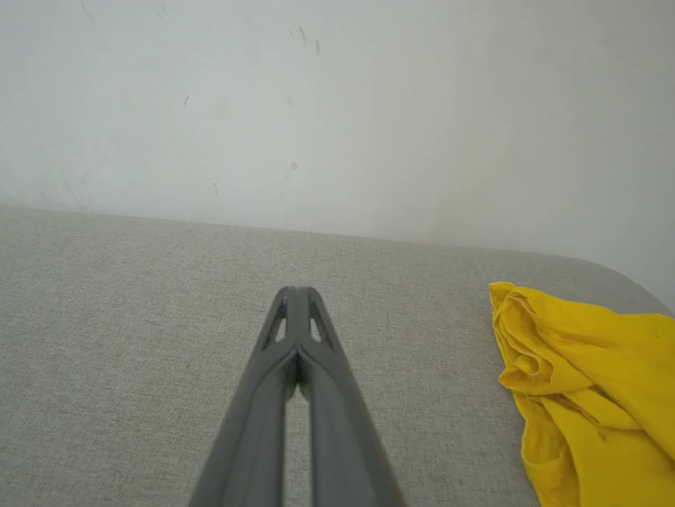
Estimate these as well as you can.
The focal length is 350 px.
> Say whether pixel 422,151 sits closer to the lens than pixel 430,246 does.
1: Yes 2: No
2
> Quick one: depth of pixel 367,189?
1: 975 mm 2: 514 mm
2
> How far is pixel 320,187 beyond pixel 454,442 as seen from the camera?
1: 1252 mm 2: 624 mm 3: 2512 mm 4: 311 mm
4
